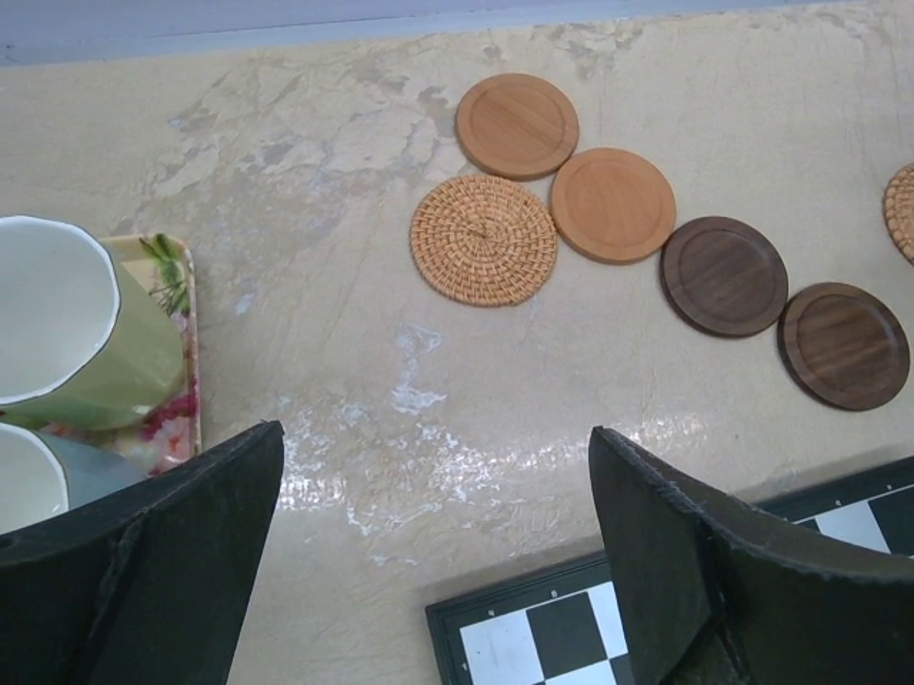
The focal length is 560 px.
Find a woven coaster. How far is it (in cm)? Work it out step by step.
Pixel: (483, 241)
Edge pixels: (412, 241), (556, 241)
Size in pixels = 556 - 412 = 144 px
True size ≈ 9.8 cm
Depth = focal length · true size / size in pixels = 560 · 9.8 / 144 = 38.1 cm
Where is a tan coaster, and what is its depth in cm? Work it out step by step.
Pixel: (516, 120)
Edge pixels: (456, 127), (577, 127)
Size in pixels = 577 - 456 = 121 px
True size ≈ 8.9 cm
Depth = focal length · true size / size in pixels = 560 · 8.9 / 121 = 41.2 cm
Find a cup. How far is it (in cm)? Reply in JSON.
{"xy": [90, 350], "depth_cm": 23.6}
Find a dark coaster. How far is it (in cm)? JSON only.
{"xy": [721, 270], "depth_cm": 38.0}
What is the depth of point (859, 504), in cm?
32.5
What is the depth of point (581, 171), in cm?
39.5
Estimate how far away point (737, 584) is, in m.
0.071
